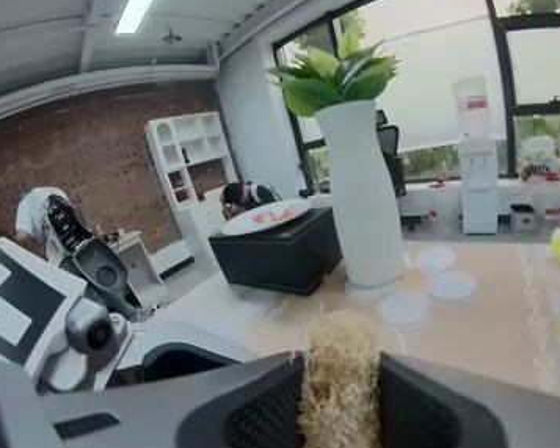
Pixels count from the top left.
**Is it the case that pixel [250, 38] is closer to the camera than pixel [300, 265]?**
no

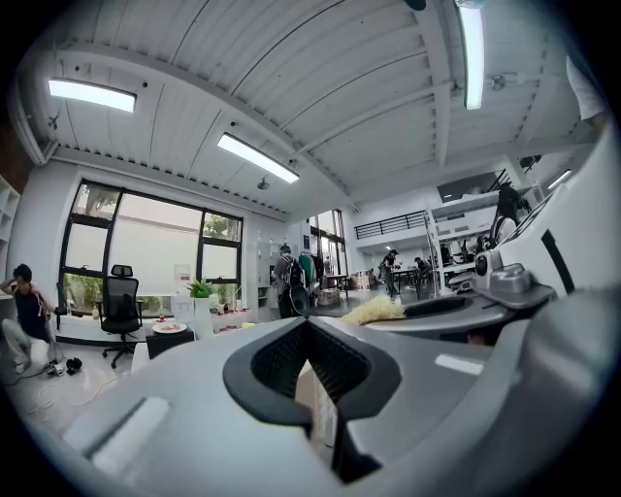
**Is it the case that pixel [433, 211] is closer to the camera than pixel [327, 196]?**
yes

